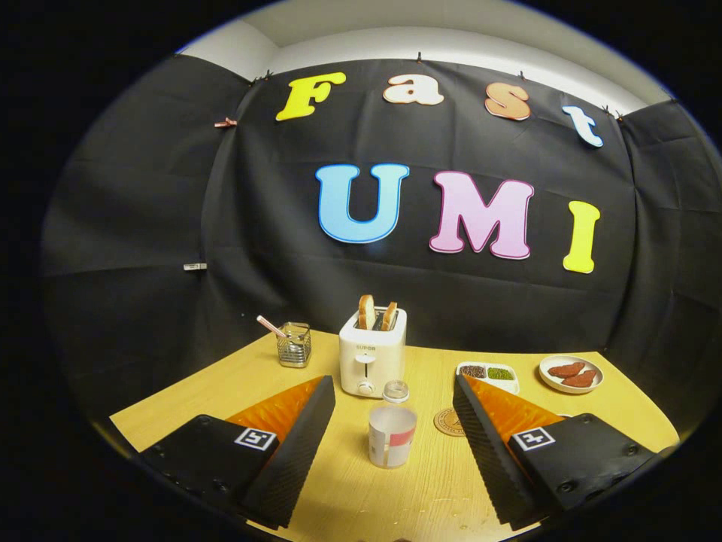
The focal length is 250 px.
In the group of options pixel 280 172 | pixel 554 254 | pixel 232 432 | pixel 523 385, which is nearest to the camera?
pixel 232 432

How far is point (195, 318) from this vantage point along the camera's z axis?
82.7 centimetres

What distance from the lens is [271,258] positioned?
0.84 metres

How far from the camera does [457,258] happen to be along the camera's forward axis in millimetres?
732

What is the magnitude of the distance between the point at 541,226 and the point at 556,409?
661 mm

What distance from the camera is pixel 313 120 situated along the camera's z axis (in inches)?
31.23

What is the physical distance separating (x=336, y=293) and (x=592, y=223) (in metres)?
1.01

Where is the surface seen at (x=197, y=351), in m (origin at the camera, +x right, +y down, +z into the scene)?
(-0.700, 0.364, 0.810)

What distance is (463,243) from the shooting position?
28.48 inches

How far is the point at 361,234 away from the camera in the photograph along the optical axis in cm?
78.7

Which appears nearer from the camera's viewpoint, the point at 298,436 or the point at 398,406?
the point at 298,436

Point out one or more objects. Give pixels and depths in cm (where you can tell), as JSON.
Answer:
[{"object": "rounded cap", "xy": [395, 391], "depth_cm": 23.4}, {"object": "red label", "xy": [404, 438], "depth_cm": 21.6}, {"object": "pale wooden tabletop", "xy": [432, 497]}, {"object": "round brown cork coaster", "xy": [449, 423], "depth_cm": 33.3}]

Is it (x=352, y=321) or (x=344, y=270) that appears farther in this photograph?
(x=344, y=270)

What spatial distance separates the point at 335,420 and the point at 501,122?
114.7 cm

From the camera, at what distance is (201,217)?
85.6cm

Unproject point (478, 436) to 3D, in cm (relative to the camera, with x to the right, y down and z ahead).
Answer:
(4.9, 8.5, 7.7)

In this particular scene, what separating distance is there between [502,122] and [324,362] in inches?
43.76

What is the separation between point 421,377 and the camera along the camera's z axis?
51.9 cm
